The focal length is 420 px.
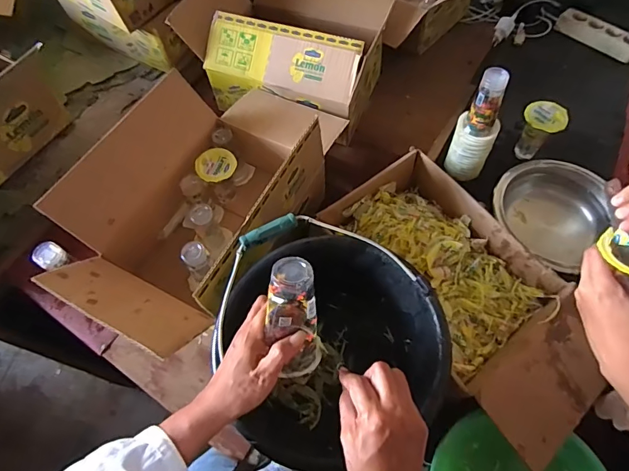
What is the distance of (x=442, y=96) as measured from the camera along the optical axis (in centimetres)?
96.4

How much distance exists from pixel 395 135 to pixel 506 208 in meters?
0.291

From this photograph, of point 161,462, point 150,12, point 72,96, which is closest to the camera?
point 161,462

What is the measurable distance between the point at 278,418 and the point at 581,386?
427 millimetres

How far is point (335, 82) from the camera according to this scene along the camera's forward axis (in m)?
0.799

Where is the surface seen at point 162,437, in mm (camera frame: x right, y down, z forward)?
(-142, 186, 403)

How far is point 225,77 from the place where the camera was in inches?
34.22

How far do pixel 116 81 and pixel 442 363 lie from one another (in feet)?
3.135

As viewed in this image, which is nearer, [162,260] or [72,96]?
[162,260]

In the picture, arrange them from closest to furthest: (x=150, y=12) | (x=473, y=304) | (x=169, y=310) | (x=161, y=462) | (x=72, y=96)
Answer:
(x=161, y=462) < (x=169, y=310) < (x=473, y=304) < (x=150, y=12) < (x=72, y=96)

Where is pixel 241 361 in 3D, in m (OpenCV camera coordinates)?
(-0.074, 0.125, 0.431)

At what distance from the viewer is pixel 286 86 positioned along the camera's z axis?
2.718ft

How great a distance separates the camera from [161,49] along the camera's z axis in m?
0.912

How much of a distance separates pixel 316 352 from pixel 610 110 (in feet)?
2.933

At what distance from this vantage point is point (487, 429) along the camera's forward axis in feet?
2.088

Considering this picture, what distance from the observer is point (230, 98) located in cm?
92.6

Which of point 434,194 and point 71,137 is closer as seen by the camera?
point 434,194

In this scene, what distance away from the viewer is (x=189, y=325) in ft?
1.929

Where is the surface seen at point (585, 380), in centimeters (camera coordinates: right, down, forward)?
(37.4, 19.8, 60.6)

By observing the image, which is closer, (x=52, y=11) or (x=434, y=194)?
(x=434, y=194)

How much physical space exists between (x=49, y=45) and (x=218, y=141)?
0.623m

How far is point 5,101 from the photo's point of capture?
2.476 ft

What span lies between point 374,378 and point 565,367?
0.344 meters
